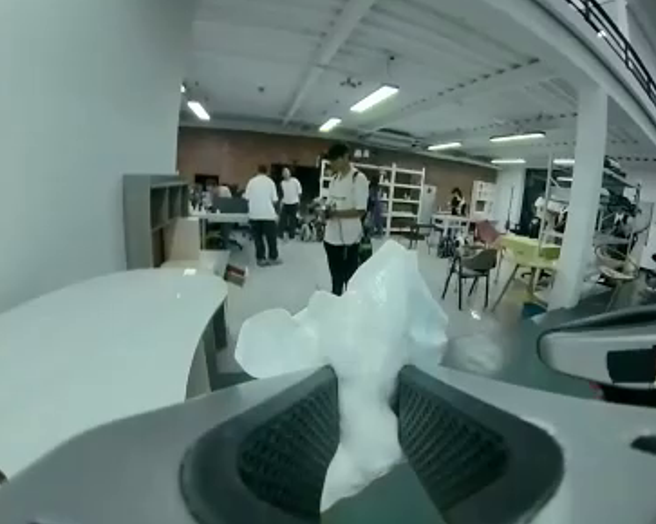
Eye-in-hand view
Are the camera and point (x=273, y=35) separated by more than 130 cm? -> Yes
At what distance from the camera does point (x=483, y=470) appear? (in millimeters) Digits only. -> 55
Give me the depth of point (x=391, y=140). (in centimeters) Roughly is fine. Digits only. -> 471
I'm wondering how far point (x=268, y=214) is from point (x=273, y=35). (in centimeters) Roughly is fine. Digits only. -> 229
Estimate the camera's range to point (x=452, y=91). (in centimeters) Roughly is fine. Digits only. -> 307
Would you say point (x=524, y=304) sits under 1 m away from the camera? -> No
